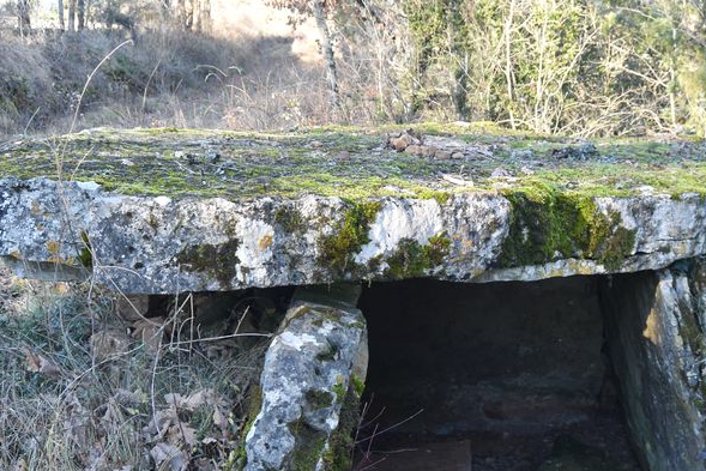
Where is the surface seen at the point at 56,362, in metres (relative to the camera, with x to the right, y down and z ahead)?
(-1.52, 0.66, 4.21)

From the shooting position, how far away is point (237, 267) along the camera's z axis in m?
3.71

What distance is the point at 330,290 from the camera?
13.5 feet

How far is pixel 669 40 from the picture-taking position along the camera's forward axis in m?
11.6

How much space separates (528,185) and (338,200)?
3.84 ft

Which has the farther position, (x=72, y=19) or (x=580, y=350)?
(x=72, y=19)

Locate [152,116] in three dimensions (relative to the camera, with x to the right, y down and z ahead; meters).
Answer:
(-3.07, -1.82, 12.76)

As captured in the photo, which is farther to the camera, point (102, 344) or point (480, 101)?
point (480, 101)

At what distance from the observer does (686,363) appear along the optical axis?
430cm

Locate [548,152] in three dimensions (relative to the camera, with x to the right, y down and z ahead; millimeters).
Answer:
(1485, -627, 5846)

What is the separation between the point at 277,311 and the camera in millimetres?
4479

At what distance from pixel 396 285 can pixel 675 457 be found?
8.54 ft

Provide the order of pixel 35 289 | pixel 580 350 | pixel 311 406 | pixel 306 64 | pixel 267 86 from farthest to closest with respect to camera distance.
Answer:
pixel 306 64, pixel 267 86, pixel 580 350, pixel 35 289, pixel 311 406

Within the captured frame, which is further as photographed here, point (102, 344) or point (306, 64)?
point (306, 64)

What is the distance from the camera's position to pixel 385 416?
6.17m

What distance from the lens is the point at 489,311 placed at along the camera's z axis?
6.40 meters

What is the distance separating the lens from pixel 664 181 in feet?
15.3

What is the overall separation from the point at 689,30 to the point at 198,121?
7.55 m

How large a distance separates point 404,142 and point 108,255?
258 centimetres

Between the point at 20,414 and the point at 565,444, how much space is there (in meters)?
3.77

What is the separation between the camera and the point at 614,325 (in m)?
5.57

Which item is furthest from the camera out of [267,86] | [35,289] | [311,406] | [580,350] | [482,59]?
[267,86]

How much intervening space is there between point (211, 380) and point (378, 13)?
26.4 feet
